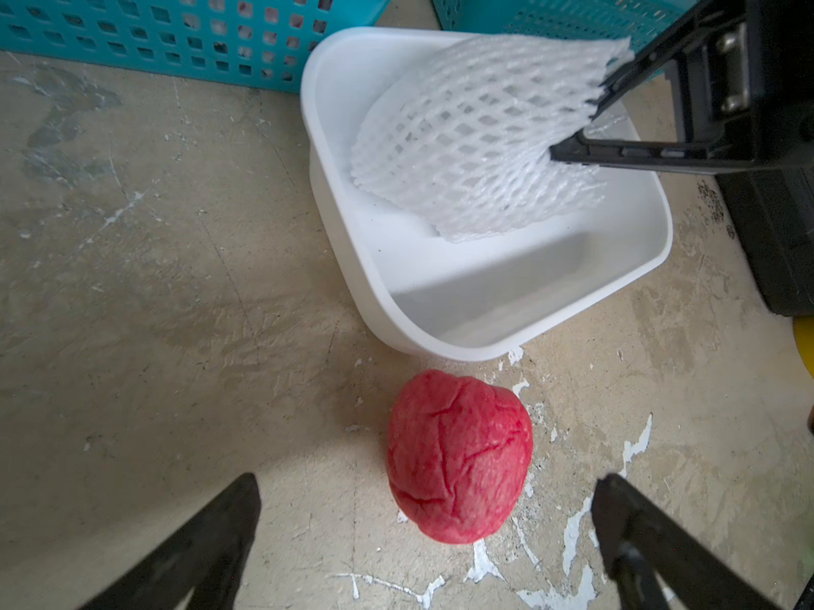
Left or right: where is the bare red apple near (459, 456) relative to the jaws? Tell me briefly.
Right, judging by the image.

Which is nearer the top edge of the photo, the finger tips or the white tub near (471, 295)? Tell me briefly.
The white tub near (471, 295) is closer to the top edge than the finger tips.

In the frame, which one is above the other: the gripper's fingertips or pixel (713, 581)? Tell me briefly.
In the frame, the gripper's fingertips are above pixel (713, 581).

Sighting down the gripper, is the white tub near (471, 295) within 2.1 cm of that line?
no

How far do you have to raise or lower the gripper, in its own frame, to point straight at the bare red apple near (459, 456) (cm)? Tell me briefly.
It's 2.8 cm down.

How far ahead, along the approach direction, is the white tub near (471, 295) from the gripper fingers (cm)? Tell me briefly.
Around 14.8 cm forward.

